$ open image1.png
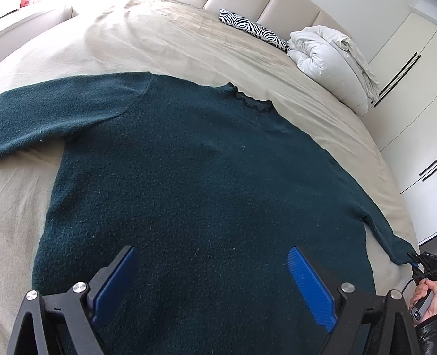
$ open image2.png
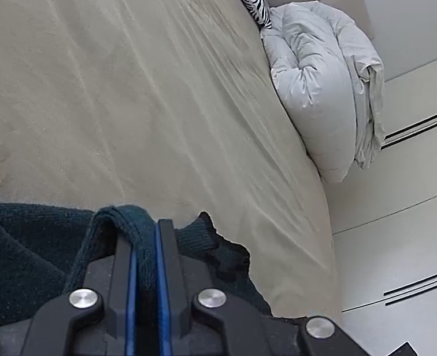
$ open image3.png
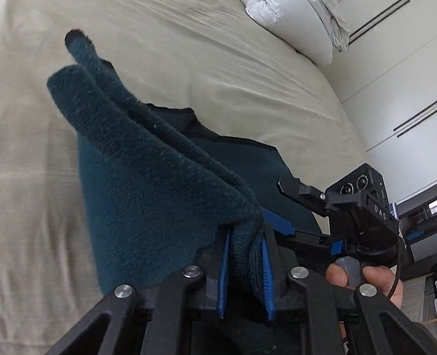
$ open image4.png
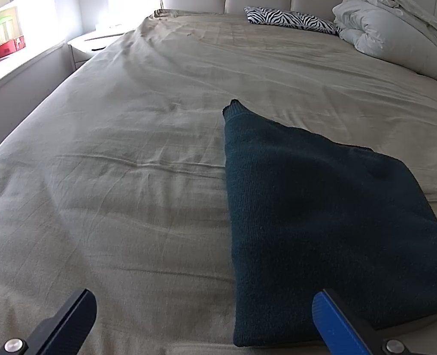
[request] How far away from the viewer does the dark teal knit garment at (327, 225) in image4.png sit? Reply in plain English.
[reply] The camera sees the dark teal knit garment at (327, 225) in image4.png at a depth of 19.6cm.
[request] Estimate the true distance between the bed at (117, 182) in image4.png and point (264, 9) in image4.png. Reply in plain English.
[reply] The 3D distance between the bed at (117, 182) in image4.png and point (264, 9) in image4.png comes to 165.7cm.
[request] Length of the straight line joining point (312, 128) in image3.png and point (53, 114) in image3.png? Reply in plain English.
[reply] Between point (312, 128) in image3.png and point (53, 114) in image3.png, the distance is 61.9cm.
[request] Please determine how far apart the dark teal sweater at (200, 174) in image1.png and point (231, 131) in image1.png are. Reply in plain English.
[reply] The segment joining the dark teal sweater at (200, 174) in image1.png and point (231, 131) in image1.png has a length of 10.6cm.
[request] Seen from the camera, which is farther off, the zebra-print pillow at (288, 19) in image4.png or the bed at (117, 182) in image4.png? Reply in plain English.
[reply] Of the zebra-print pillow at (288, 19) in image4.png and the bed at (117, 182) in image4.png, the more distant from the viewpoint is the zebra-print pillow.
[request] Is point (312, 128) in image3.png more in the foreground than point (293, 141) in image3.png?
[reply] No.
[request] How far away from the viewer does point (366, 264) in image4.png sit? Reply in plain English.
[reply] Point (366, 264) in image4.png is at a depth of 17.1cm.
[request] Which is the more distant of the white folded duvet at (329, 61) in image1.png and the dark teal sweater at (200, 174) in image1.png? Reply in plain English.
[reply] Comparing the white folded duvet at (329, 61) in image1.png with the dark teal sweater at (200, 174) in image1.png, the object at greater depth is the white folded duvet.
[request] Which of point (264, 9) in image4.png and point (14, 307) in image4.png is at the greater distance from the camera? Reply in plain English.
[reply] Measured from the camera, the farther of point (264, 9) in image4.png and point (14, 307) in image4.png is point (264, 9) in image4.png.
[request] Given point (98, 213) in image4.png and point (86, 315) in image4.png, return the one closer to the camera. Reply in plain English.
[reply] Looking at point (98, 213) in image4.png and point (86, 315) in image4.png, the camera sits closer to point (86, 315) in image4.png.
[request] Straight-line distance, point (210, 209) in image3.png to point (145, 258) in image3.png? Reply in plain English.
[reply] In the real scene, point (210, 209) in image3.png and point (145, 258) in image3.png are separated by 6.7cm, point to point.
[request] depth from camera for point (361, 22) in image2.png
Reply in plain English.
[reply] The camera is separated from point (361, 22) in image2.png by 182.3cm.
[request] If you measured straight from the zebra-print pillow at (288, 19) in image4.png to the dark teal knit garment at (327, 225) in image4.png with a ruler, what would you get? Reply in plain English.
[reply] The vector from the zebra-print pillow at (288, 19) in image4.png to the dark teal knit garment at (327, 225) in image4.png has a length of 159.2cm.
